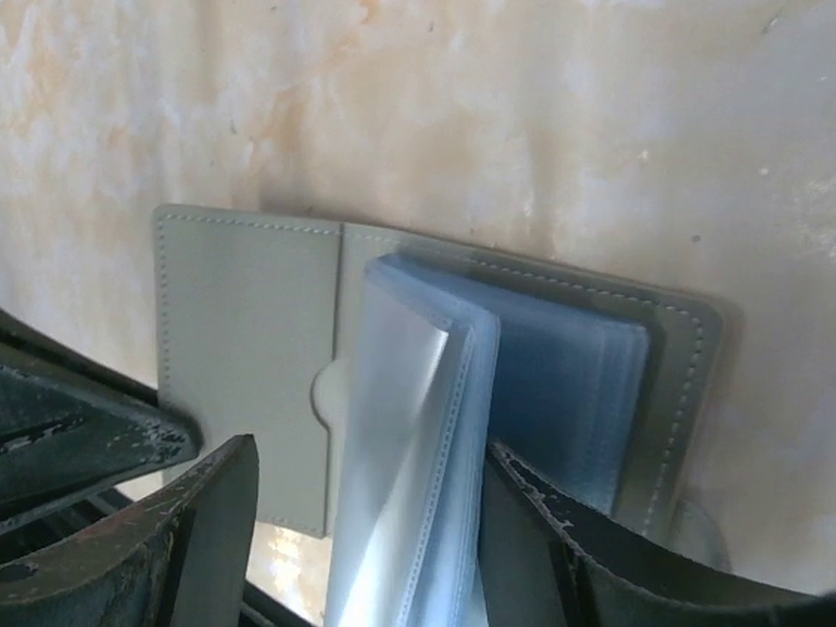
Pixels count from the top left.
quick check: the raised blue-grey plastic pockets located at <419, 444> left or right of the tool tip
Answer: right
